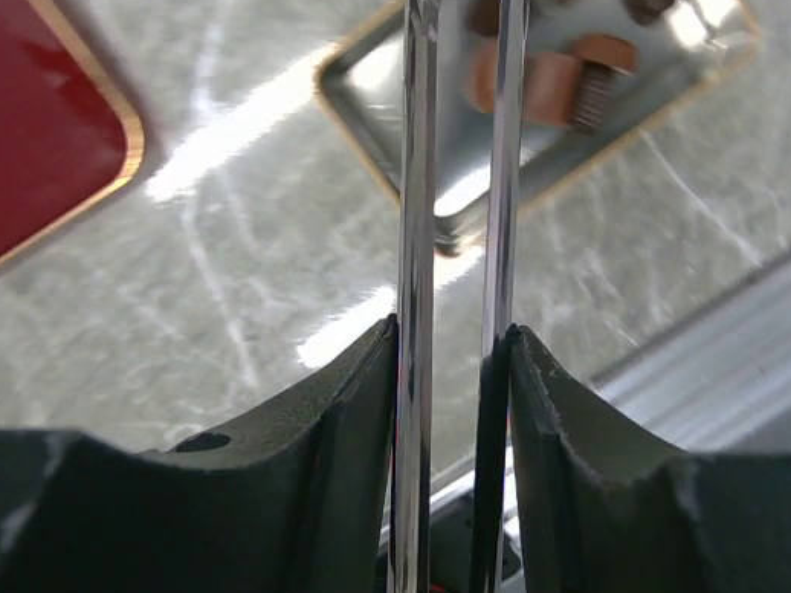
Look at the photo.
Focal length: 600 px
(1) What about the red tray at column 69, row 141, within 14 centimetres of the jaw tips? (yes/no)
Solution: no
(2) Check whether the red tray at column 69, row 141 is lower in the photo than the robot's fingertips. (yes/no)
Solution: no
